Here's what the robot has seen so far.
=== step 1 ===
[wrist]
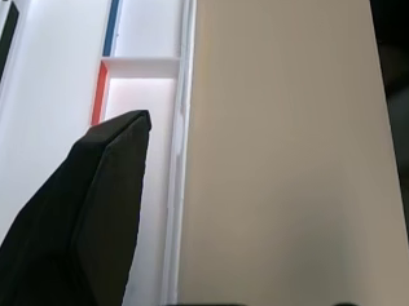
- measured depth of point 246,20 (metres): 0.257
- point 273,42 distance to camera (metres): 0.251
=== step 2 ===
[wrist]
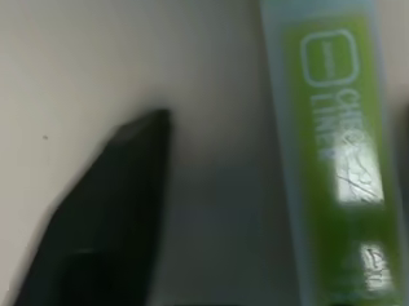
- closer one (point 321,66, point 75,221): point 75,221
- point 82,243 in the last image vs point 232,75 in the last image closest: point 82,243 in the last image
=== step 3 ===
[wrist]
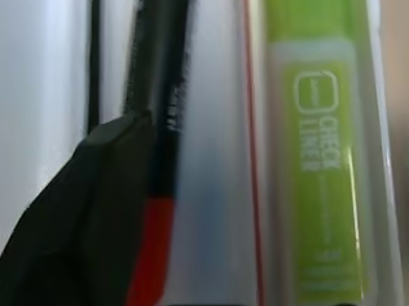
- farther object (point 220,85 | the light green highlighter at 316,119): point 220,85
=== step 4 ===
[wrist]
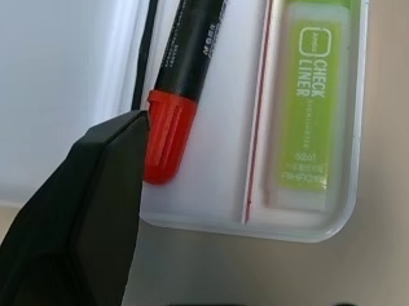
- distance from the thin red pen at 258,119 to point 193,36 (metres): 0.039
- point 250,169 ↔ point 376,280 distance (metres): 0.059
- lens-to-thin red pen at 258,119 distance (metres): 0.193
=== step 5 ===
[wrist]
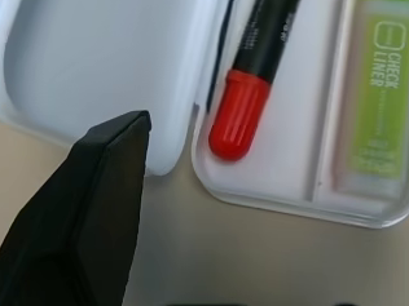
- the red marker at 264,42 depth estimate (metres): 0.191
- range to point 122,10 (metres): 0.162
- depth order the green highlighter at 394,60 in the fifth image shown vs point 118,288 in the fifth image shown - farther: green highlighter at 394,60 in the fifth image shown
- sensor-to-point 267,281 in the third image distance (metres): 0.138
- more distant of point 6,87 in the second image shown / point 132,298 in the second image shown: point 6,87 in the second image shown
